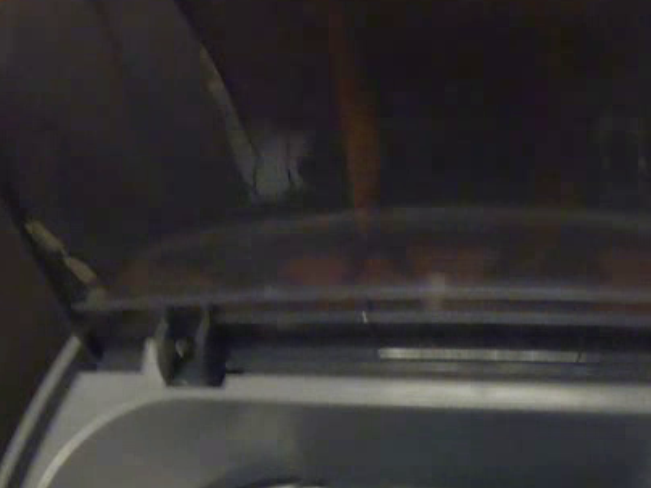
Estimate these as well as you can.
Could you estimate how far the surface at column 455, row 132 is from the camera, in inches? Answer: 7.5 inches
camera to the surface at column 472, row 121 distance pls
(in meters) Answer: 0.187 meters
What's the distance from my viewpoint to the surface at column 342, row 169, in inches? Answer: 8.3 inches
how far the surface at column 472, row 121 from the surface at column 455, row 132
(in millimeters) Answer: 9 millimeters
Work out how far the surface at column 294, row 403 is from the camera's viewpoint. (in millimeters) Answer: 209 millimeters
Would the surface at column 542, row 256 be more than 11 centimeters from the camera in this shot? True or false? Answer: true
